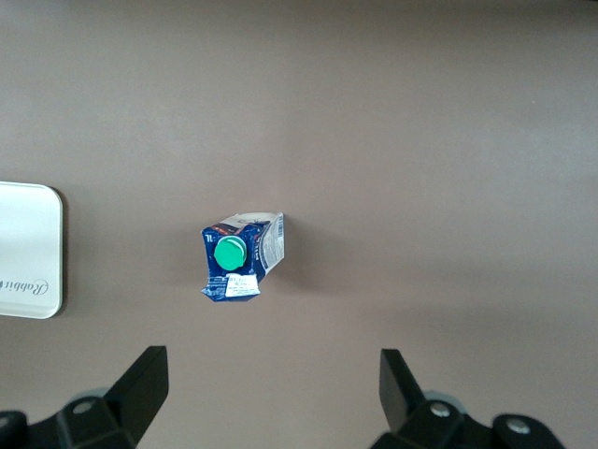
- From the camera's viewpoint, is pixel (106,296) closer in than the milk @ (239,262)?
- No.
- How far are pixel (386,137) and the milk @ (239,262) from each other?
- About 11.9 in.
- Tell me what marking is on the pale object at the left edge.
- It has dark lettering that appears upside down, with a small rounded logo beside it.
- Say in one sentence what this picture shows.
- It shows a gripper's view of a small drink carton on a plain surface, with part of a pale flat object to the left.
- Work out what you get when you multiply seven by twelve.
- Seven times twelve is 84.
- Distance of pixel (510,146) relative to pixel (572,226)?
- About 6.0 in.
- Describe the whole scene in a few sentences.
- A small blue and white carton with a green cap sits on a plain greyish-beige surface. A pale, round-cornered object with lettering on it is partly visible at the left edge. Two black gripper fingers reach in from the bottom of the picture.
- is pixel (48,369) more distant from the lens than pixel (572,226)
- Yes.
